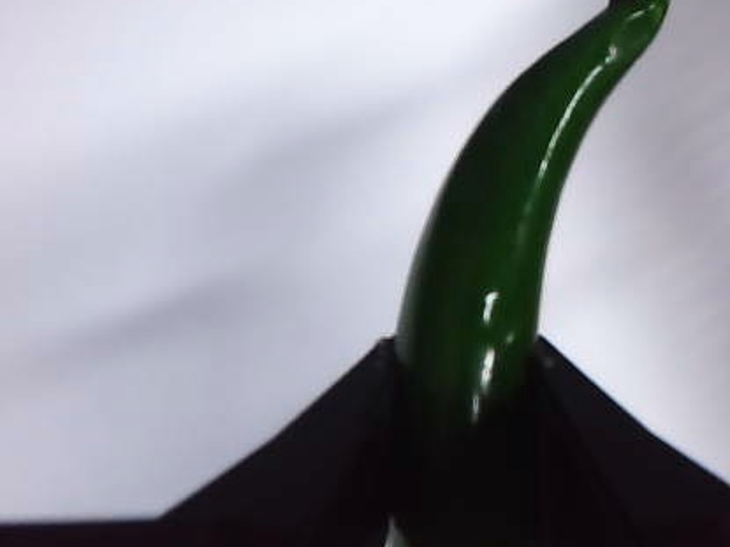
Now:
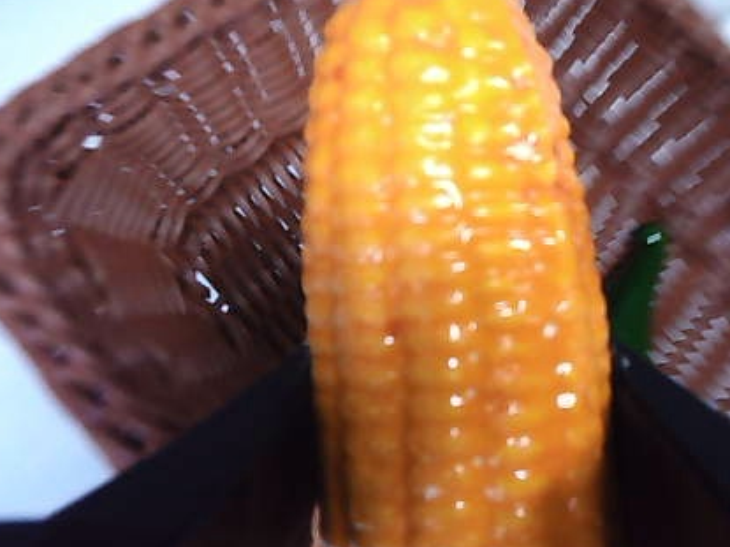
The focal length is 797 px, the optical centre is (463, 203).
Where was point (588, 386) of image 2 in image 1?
moved
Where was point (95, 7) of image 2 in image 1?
out of view
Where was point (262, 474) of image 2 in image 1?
on the gripper
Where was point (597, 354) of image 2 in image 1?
moved
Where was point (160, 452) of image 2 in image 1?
on the gripper
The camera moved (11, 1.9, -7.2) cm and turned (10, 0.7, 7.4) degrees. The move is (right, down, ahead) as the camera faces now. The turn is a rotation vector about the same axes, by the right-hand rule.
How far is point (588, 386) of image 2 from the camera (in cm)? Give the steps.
Match in image 1: it moved, so can't triangulate
Depth by eye ≈ 11.2 cm
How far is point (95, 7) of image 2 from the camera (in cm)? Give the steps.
Match in image 1: out of view, so can't triangulate
Depth by eye ≈ 46.3 cm
